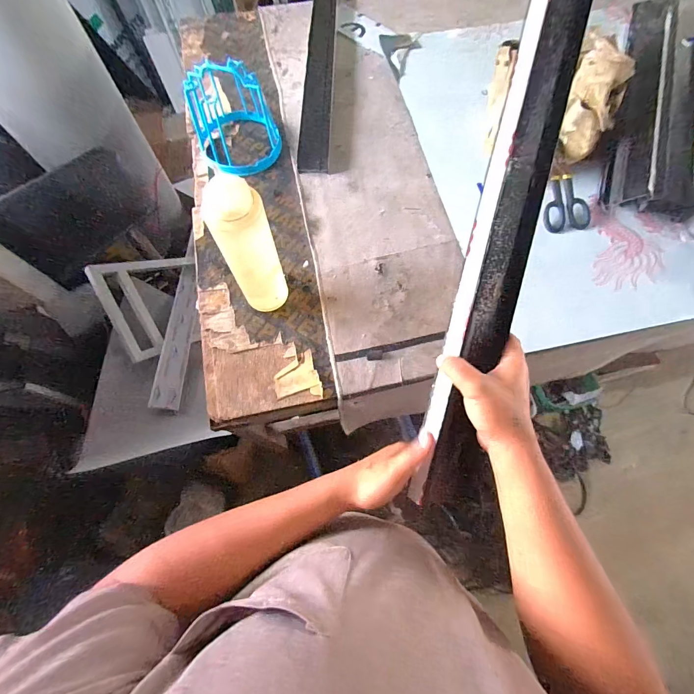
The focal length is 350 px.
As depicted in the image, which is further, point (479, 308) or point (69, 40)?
point (69, 40)

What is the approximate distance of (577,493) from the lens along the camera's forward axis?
4.330 feet

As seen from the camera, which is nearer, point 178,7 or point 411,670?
point 411,670

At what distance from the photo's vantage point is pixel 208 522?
35.2cm

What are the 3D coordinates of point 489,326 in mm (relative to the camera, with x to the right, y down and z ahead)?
(163, -24, 397)

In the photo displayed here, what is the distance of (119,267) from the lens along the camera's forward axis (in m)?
1.062

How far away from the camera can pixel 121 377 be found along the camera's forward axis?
98.6 centimetres

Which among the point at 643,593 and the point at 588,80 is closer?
the point at 588,80

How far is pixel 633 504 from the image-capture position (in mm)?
1415

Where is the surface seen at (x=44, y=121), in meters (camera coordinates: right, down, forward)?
(-0.980, -0.731, 1.126)

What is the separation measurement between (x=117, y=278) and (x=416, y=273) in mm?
921

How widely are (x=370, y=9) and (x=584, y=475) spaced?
67.26 inches

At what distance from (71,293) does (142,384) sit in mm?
513

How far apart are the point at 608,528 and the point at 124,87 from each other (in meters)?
3.390

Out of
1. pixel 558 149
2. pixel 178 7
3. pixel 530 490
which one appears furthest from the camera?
pixel 178 7

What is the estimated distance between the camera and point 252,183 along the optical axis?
0.776 m

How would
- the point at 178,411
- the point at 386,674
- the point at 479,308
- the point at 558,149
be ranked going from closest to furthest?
the point at 386,674 → the point at 479,308 → the point at 558,149 → the point at 178,411

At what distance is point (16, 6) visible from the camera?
3.072 feet

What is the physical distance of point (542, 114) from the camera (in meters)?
0.388

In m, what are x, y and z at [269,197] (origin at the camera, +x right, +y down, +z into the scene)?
(-0.170, -0.326, 0.758)

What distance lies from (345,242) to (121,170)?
1052 mm

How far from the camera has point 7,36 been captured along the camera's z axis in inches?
38.53

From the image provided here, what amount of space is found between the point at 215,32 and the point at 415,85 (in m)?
0.624
